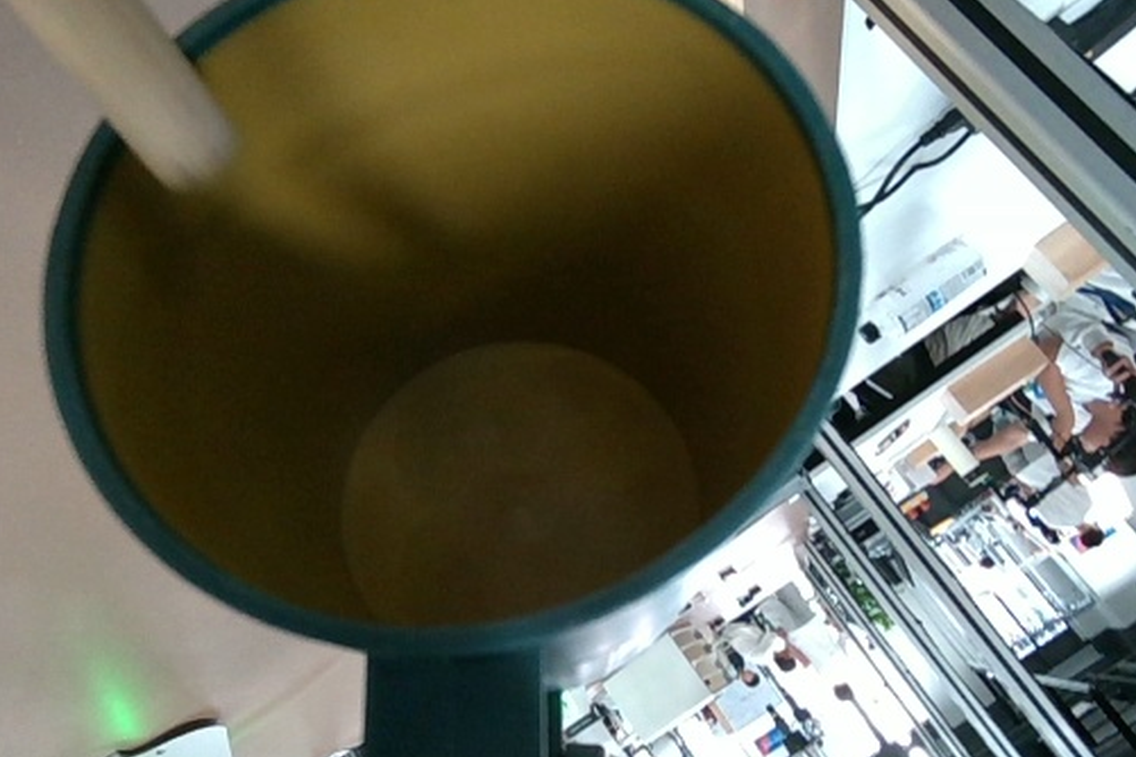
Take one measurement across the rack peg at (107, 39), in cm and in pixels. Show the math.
Real size ≈ 1.0 cm
Opposite edges: (70, 72), (148, 5)
Size in pixels = sqrt((148 - 70)^2 + (72 - 5)^2) = 103 px
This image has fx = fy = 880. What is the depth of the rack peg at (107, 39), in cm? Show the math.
Depth = focal length * real size / size in pixels = 880 * 1.0 / 103 = 8.5 cm
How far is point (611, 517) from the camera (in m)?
0.172
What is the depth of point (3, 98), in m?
0.331
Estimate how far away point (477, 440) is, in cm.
17.5
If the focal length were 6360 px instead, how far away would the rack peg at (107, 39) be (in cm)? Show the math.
Depth = focal length * real size / size in pixels = 6360 * 1.0 / 103 = 61.7 cm
